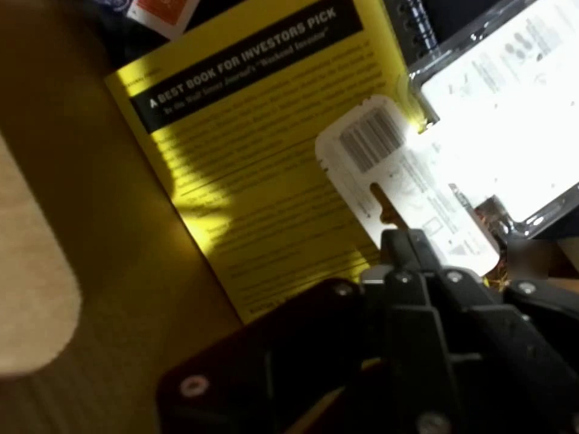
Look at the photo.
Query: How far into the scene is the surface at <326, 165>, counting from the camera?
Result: About 0.218 m.
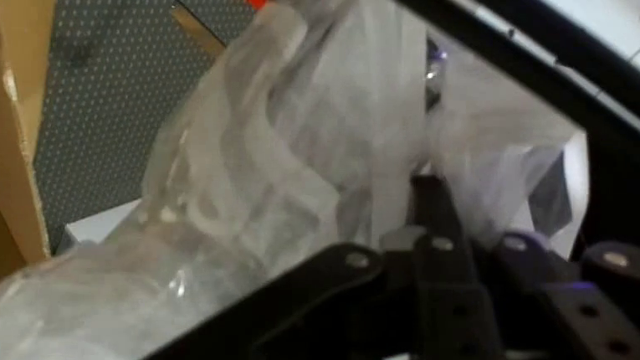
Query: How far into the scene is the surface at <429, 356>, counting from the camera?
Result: About 0.088 m.
